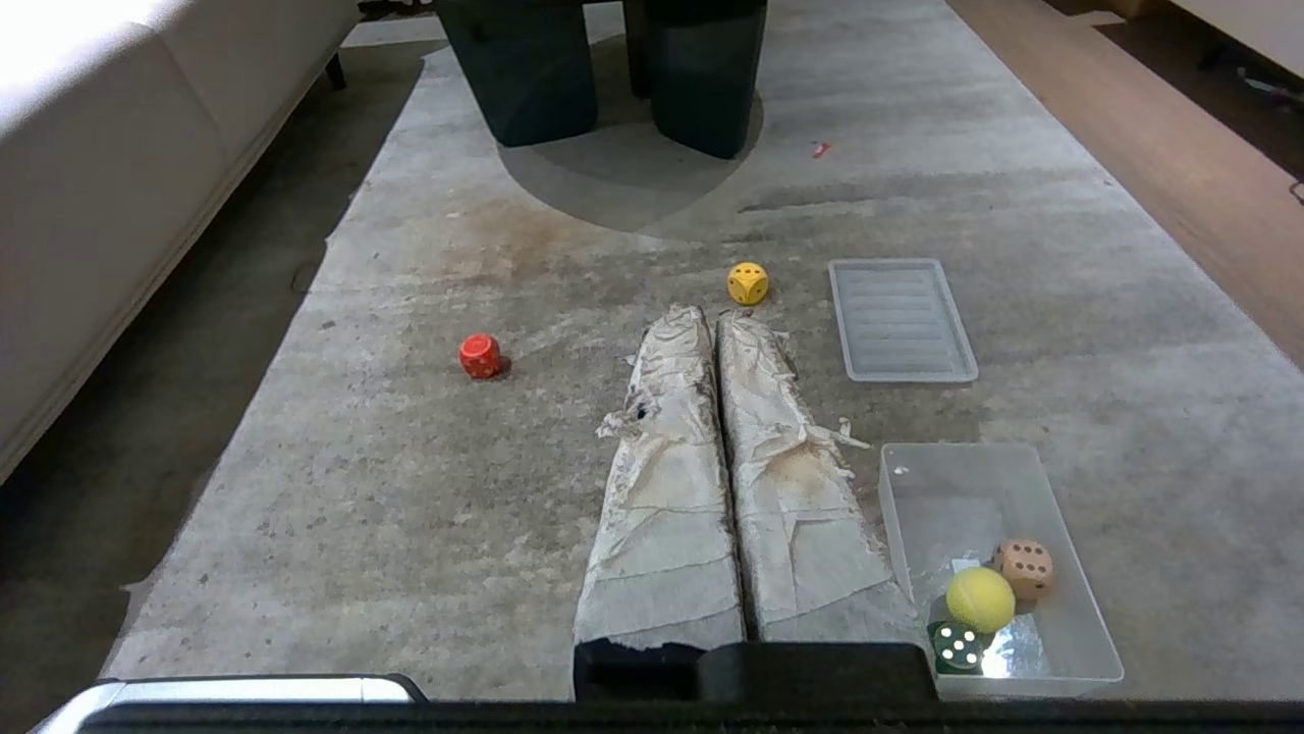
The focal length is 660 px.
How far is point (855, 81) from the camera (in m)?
1.614
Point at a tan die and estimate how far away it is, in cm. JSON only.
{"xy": [1023, 568], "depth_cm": 70.3}
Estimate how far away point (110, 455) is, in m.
0.980
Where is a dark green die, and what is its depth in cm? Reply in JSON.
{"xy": [957, 645], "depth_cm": 65.5}
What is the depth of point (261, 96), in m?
1.294
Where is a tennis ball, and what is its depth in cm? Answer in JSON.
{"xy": [980, 599], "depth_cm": 68.2}
